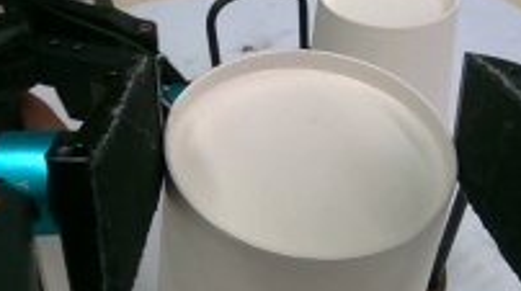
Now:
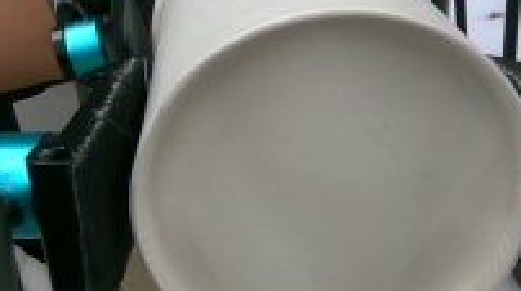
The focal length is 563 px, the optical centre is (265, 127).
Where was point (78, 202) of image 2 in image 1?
on the gripper
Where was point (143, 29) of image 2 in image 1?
out of view
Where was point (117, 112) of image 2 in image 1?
on the gripper
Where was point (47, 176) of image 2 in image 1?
on the gripper
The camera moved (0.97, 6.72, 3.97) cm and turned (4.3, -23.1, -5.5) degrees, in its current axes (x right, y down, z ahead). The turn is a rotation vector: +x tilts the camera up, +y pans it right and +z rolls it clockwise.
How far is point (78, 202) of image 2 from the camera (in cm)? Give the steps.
In image 1: it moves with the camera, so can't triangulate
Estimated depth ≈ 7.5 cm
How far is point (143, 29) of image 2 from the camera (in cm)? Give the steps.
In image 1: out of view, so can't triangulate
Estimated depth ≈ 15.7 cm
